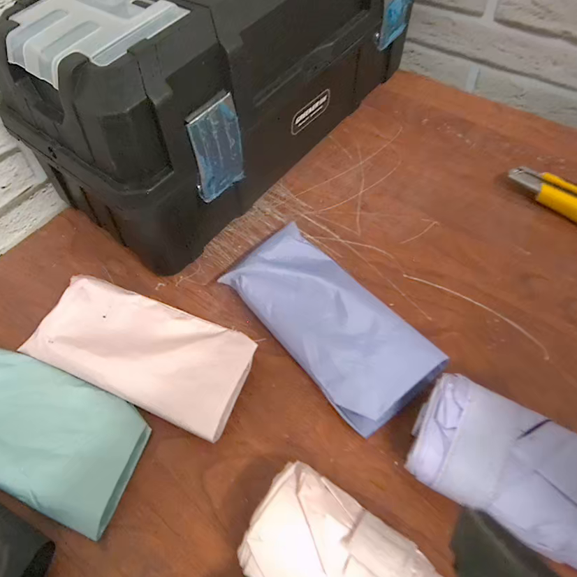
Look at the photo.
Q: Would taping a card over the right half of the image leave the black toolbox located at (182, 65) mostly uncovered?
A: Yes
Q: Does the part of the black toolbox located at (182, 65) lie within pixel columns 0 to width / 2?
A: Yes
